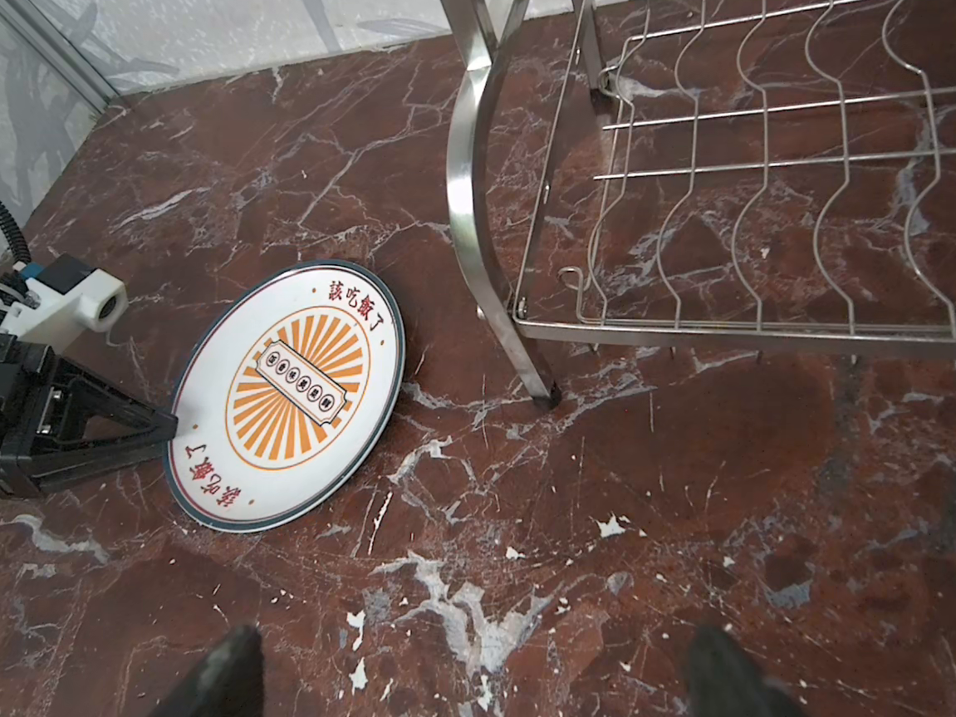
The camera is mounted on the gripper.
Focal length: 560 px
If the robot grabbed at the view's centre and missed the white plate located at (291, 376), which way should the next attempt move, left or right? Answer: Left.
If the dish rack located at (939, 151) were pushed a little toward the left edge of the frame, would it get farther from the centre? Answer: No.
